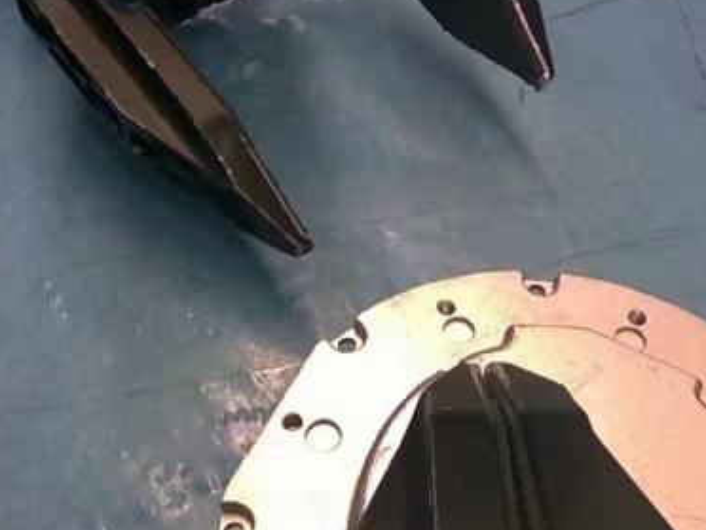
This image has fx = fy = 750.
In camera coordinates, the lid at <693, 443> has a depth of 11.6 cm.
The camera sees the spot at <604, 19> at a depth of 22.6 cm.
Of the spot at <297, 314> and the spot at <454, 460>, the one with the larger depth is the spot at <297, 314>.
The spot at <526, 266> is at a depth of 17.7 cm.
When the spot at <55, 335> and the spot at <519, 141> are compared by camera distance, the farther is the spot at <519, 141>.
A string stretched from the spot at <297, 314> to the spot at <454, 460> would measure 10.0 cm.
